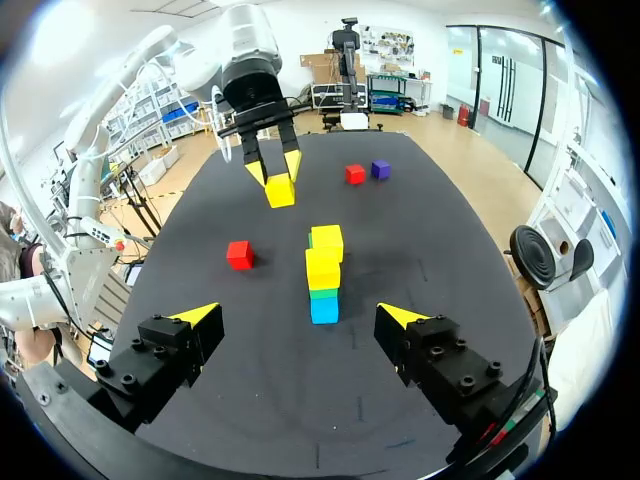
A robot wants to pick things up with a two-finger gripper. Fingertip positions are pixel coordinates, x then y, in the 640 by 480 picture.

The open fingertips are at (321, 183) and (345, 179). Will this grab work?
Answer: No

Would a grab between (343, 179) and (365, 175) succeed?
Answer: Yes

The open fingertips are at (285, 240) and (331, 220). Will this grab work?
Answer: No

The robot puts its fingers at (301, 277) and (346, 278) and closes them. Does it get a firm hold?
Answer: Yes

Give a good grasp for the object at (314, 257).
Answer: [[298, 269], [351, 273]]

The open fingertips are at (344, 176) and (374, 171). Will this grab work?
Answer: No

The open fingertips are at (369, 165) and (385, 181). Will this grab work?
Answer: Yes

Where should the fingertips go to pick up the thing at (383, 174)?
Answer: [[367, 165], [393, 180]]

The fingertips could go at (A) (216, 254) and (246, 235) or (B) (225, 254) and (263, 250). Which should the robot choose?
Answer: B

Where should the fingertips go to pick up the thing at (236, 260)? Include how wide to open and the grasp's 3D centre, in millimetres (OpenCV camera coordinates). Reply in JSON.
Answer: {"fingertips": [[226, 269], [258, 248]], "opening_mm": 59, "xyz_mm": [-97, 40, 309]}

